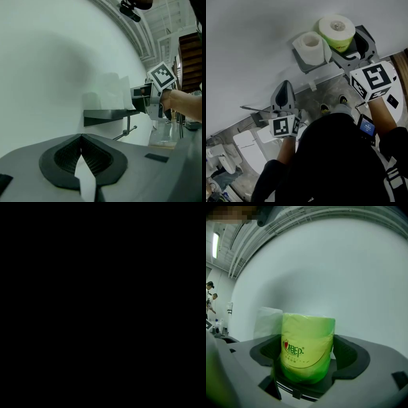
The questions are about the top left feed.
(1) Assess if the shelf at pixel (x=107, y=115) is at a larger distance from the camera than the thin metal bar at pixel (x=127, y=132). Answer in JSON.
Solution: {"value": false}
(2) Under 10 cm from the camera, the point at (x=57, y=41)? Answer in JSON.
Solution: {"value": false}
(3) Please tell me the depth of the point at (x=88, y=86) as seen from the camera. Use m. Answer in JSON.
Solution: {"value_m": 0.234}
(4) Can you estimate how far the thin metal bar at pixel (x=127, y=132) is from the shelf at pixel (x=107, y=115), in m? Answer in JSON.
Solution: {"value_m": 0.153}
